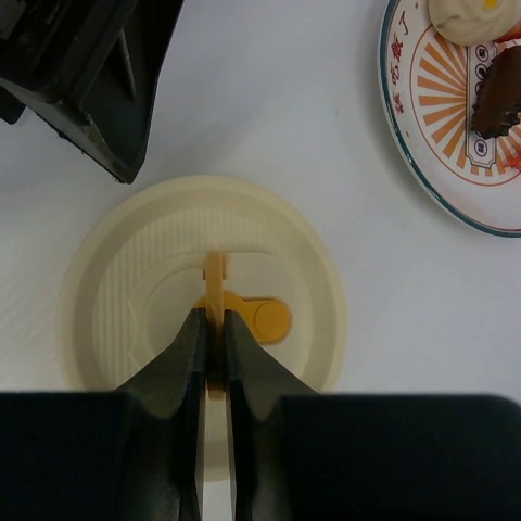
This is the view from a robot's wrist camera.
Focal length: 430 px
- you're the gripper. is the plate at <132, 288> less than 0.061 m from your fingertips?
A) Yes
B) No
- A) Yes
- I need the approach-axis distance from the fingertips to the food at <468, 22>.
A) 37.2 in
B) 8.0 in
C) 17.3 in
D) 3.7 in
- B) 8.0 in
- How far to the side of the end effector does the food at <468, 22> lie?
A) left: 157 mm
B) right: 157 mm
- B) right: 157 mm
